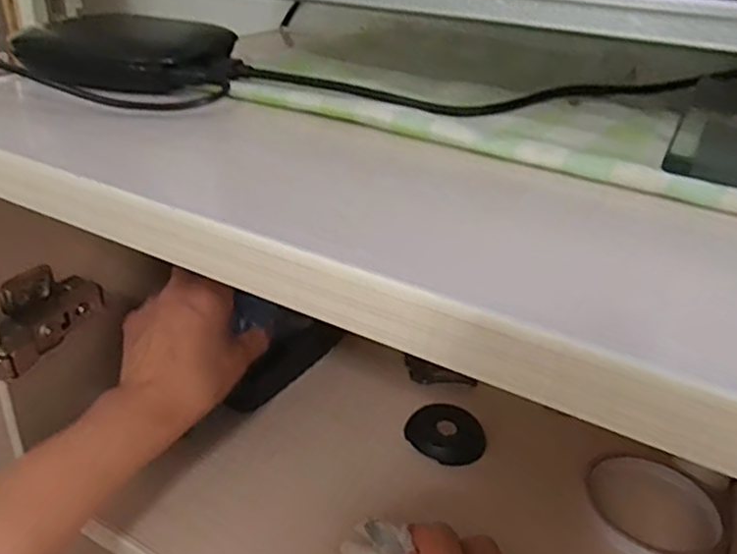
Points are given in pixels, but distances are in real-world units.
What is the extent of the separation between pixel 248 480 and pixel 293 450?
38mm

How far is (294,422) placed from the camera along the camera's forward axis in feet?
1.454

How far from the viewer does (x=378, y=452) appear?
16.91 inches

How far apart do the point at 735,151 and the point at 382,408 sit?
28.0 cm

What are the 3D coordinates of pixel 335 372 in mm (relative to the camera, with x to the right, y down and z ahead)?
(-27, 76, 502)

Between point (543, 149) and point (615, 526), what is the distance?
9.91 inches

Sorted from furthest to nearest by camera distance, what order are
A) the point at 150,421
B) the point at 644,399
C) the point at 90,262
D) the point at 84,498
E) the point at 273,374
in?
the point at 273,374 → the point at 90,262 → the point at 150,421 → the point at 84,498 → the point at 644,399

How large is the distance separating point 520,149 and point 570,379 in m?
0.137

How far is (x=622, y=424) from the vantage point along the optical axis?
0.153m

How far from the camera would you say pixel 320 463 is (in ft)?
1.364

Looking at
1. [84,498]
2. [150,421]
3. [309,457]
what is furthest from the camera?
[309,457]

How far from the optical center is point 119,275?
38.3 cm

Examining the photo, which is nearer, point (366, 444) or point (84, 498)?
point (84, 498)

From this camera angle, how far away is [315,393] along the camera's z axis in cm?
47.5

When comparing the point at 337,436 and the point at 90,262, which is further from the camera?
the point at 337,436

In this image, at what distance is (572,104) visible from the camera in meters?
0.351

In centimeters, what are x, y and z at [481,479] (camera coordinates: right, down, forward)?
(7.2, 13.3, 42.0)

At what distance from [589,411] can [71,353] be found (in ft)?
1.074

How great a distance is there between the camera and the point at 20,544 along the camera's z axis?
0.263 meters

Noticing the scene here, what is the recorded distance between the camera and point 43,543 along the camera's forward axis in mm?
276

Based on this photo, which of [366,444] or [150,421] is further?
[366,444]

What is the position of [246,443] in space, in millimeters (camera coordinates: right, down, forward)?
(-82, 112, 421)
